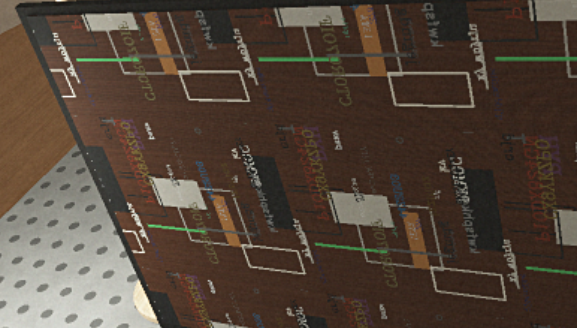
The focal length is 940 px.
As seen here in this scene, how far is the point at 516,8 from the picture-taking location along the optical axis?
583 millimetres

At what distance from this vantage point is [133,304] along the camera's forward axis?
121.7 cm

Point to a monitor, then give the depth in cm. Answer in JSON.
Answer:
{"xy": [494, 205], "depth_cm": 68.5}

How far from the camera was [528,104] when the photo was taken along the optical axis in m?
0.620

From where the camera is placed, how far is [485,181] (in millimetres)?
675

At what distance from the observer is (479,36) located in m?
0.607

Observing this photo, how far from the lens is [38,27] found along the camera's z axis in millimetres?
786
